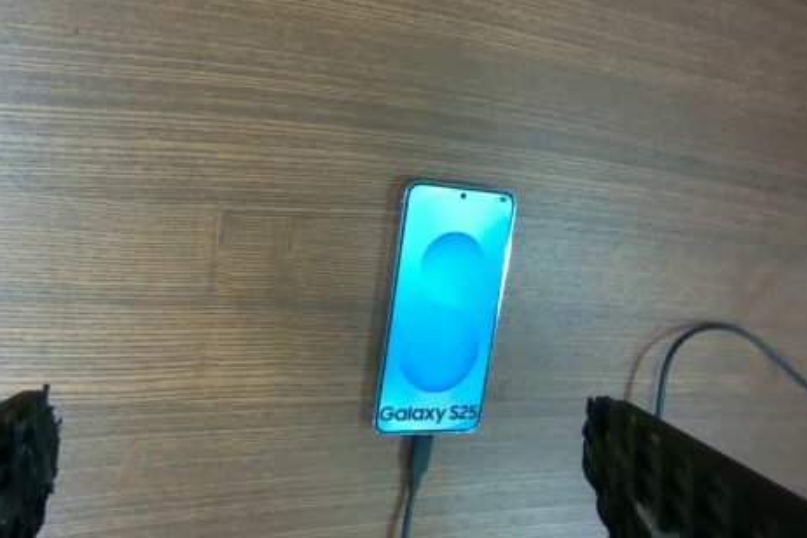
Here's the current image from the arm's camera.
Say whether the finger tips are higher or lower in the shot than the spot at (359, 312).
lower
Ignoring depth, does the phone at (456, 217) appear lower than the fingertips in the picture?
no
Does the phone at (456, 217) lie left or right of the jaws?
right
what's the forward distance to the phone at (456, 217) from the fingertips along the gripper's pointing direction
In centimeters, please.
21.7 cm
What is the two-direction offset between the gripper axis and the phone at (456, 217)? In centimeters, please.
7.1 cm to the right, then 6.4 cm down
